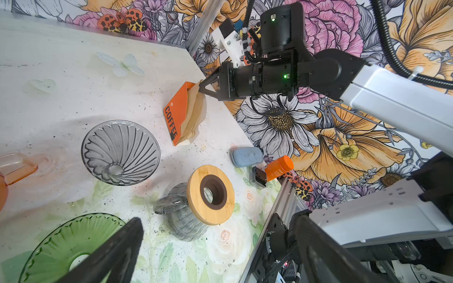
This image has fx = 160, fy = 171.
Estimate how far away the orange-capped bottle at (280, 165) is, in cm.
53.5
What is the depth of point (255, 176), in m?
0.530
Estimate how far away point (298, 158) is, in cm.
65.8
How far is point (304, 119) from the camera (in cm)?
60.8
